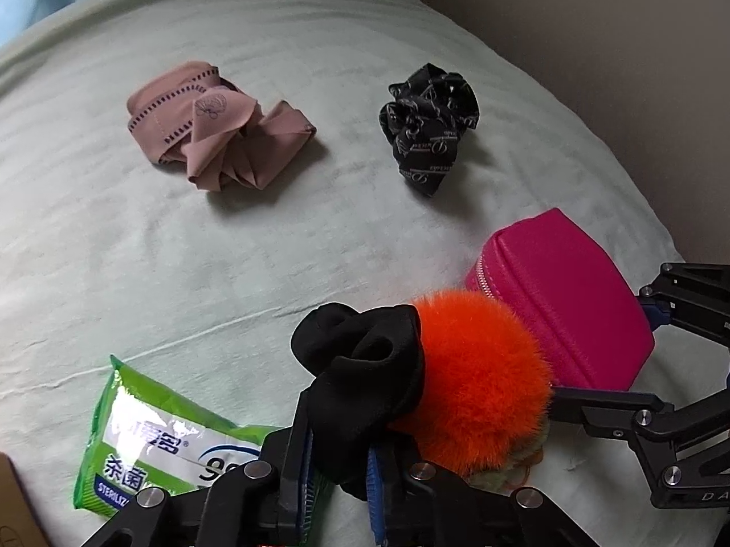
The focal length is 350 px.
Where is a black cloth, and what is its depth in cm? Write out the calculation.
Position in the image: (368, 366)
Opposite edges: (306, 406), (421, 392)
Size in pixels = √((421 − 306)² + (406 − 392)²) = 116 px
Real size ≈ 3.1 cm
Depth = focal length × real size / size in pixels = 350 × 3.1 / 116 = 9.4 cm
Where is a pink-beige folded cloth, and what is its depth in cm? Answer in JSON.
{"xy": [215, 126], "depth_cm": 14.7}
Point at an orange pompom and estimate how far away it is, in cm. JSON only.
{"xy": [477, 383], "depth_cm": 9.3}
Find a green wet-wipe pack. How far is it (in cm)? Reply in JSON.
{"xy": [158, 440], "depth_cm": 11.0}
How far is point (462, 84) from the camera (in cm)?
16.3
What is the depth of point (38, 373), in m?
0.122
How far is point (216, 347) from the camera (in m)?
0.140
